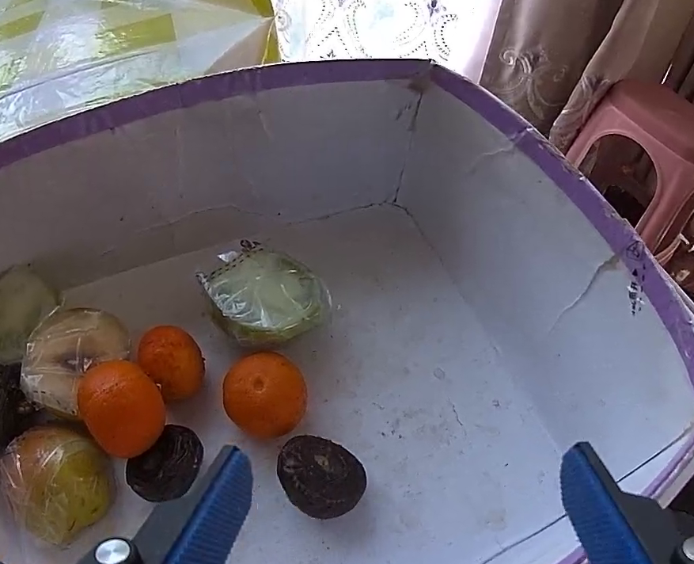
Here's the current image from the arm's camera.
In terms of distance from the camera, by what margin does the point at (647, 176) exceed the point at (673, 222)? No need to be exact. 33 cm farther.
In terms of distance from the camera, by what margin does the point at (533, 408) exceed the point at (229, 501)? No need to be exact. 15 cm farther.
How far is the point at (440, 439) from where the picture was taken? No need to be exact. That's 24 cm.
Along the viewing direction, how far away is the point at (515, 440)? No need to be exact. 24 cm.
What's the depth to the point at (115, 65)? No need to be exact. Estimated at 25 cm.
